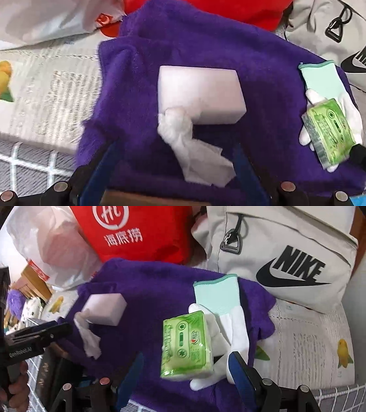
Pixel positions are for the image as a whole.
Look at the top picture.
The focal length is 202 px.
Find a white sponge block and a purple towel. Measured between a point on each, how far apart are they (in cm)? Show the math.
White sponge block: at (201, 92), depth: about 17.9 cm
Purple towel: at (210, 56), depth: about 24.3 cm
Offset across the image: about 5.0 cm
Depth offset = 24.3 - 17.9 = 6.4 cm
Total distance = sqrt(offset across the image^2 + depth offset^2) = sqrt(5.0^2 + 6.4^2) = 8.1 cm
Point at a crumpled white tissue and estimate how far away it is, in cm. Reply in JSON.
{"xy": [194, 151], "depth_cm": 15.9}
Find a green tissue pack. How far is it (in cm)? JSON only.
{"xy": [330, 131], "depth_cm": 17.9}
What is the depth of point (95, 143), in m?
0.14
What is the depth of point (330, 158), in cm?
16.7
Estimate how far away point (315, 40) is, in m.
0.25
